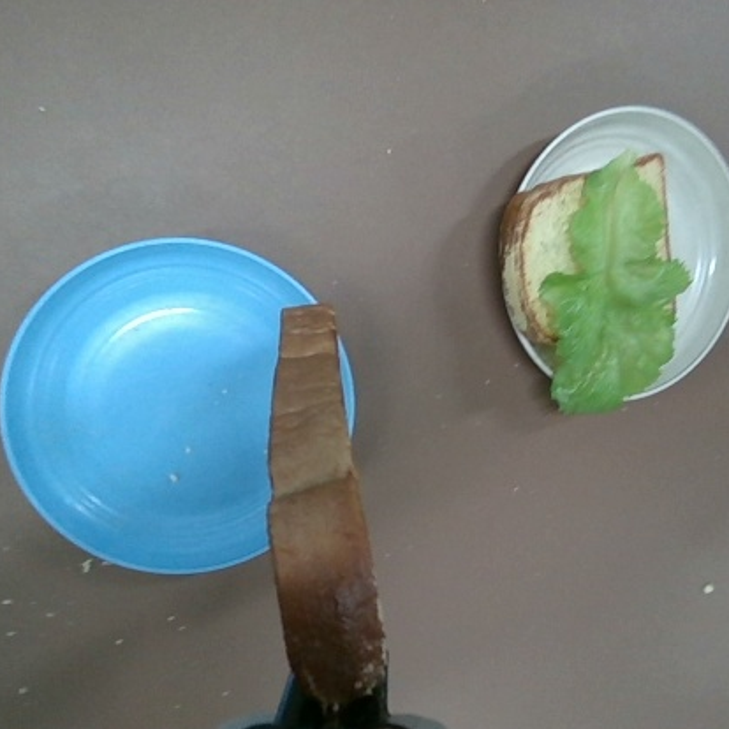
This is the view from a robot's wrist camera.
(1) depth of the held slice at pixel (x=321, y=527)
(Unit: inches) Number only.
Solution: 4.5
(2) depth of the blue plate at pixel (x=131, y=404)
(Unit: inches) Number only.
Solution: 15.8
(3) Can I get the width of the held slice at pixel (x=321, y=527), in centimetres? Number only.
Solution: 1.6
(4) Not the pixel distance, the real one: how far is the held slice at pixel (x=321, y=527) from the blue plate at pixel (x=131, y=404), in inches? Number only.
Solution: 12.6
